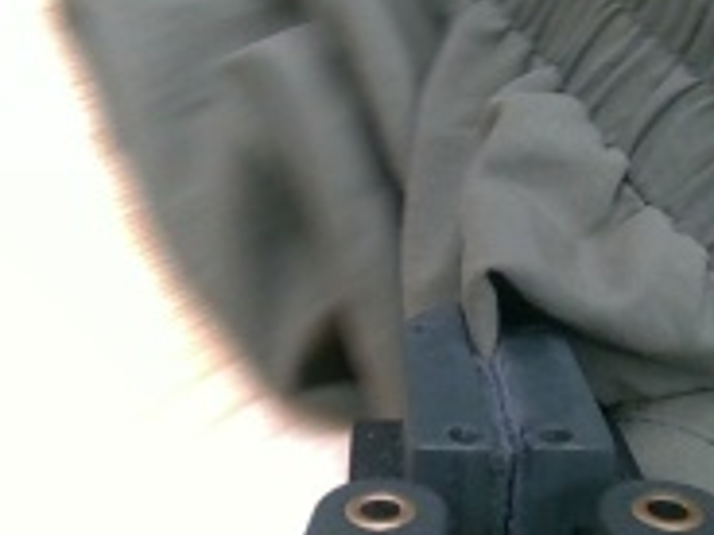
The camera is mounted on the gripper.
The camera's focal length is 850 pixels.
1. Quick one: depth of the surface at [258, 447]? In mm, please. A rough figure will do.
183 millimeters
2. From this vantage point, how far off is the surface at [261, 370]? In mm, please. A rough figure will do.
194 millimeters
3. What is the direct line distance between the surface at [29, 525] and the surface at [118, 362]? In mm, please. A rough figure will do.
41 millimeters
4. What's the camera depth reading for the surface at [83, 482]? In mm, please. A rough figure will do.
180 millimeters
5. Distance from camera to the surface at [118, 362]: does it exceed 340 millimeters?
No
